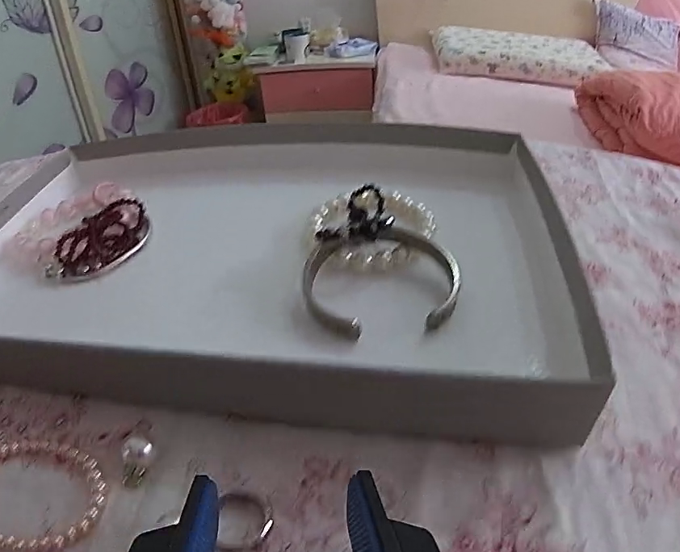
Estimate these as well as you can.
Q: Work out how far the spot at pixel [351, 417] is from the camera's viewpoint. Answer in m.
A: 0.16 m.
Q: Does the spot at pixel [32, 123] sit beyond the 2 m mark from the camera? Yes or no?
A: No.
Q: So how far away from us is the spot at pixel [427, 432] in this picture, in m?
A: 0.16 m.
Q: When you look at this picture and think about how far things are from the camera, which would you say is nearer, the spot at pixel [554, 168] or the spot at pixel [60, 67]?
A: The spot at pixel [554, 168].
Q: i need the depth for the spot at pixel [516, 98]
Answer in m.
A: 1.40 m.
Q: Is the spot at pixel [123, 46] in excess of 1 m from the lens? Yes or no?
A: Yes.
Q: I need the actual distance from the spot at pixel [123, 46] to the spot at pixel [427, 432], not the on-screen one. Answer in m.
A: 1.90 m.
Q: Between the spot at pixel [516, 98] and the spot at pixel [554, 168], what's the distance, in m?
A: 1.22 m.
